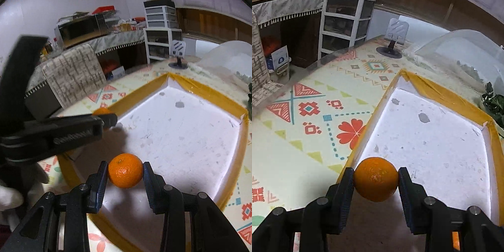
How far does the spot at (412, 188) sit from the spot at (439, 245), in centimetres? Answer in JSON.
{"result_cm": 4.6}

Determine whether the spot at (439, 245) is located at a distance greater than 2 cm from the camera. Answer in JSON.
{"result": true}

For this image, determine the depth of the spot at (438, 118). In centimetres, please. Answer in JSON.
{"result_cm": 26.7}

